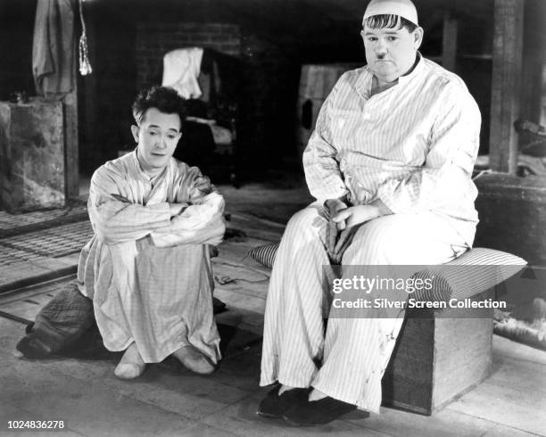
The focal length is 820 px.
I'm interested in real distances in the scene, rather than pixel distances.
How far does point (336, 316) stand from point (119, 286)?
1018mm

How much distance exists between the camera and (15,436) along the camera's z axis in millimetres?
2918

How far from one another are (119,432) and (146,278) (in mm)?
759

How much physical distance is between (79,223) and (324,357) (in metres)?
4.00

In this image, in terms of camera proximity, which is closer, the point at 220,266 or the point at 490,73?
the point at 220,266

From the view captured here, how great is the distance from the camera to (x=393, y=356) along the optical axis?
3.23m

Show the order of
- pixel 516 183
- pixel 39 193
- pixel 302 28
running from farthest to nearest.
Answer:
pixel 302 28 → pixel 39 193 → pixel 516 183

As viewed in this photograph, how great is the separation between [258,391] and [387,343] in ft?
2.14

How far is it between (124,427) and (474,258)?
1.53 metres

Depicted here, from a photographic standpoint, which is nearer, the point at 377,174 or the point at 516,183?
the point at 377,174

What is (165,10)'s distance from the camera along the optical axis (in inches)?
377

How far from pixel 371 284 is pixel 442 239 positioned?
16.7 inches

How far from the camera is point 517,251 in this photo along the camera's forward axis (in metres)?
4.81

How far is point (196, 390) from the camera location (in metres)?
3.40

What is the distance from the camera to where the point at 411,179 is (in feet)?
10.6

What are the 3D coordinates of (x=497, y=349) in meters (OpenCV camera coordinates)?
(1.08, 0.63, 3.91)

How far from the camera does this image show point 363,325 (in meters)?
3.01

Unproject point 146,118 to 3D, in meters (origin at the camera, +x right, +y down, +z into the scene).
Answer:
(-0.56, -0.44, 3.59)

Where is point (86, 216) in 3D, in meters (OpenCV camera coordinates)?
(-1.59, -0.02, 6.92)

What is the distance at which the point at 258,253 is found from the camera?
3674 millimetres

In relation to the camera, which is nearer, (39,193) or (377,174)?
(377,174)

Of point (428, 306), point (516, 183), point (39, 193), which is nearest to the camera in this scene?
point (428, 306)

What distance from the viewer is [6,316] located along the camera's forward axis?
434 centimetres
